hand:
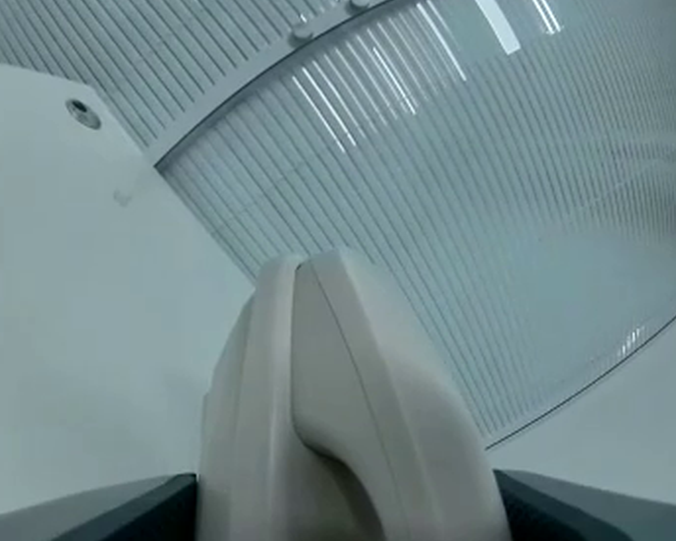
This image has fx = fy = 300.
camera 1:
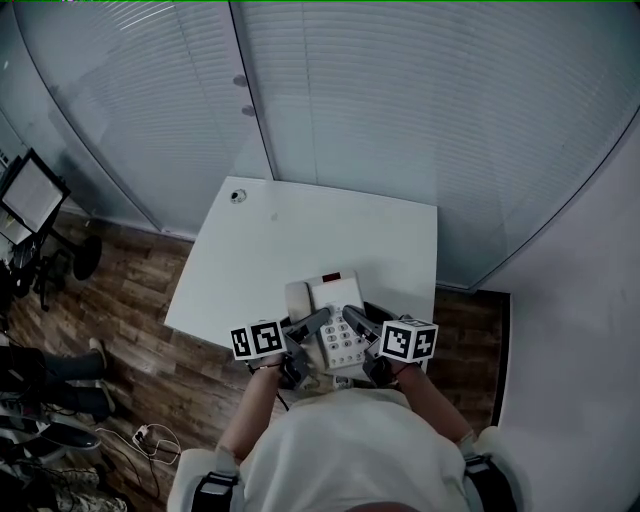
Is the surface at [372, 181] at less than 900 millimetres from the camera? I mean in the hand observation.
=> yep
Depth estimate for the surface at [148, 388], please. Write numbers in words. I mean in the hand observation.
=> two hundred twelve millimetres
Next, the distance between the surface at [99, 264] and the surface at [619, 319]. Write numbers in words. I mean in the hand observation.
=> one thousand one hundred forty-two millimetres
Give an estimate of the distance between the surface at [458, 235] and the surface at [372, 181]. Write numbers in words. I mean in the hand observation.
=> two hundred two millimetres
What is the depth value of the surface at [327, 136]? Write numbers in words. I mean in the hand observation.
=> five hundred fourteen millimetres
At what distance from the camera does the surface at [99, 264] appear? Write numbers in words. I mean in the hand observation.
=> two hundred forty-seven millimetres
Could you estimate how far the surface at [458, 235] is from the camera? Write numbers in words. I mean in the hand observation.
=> five hundred seventy-seven millimetres
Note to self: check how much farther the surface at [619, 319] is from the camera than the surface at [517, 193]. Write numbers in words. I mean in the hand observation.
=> one hundred four millimetres
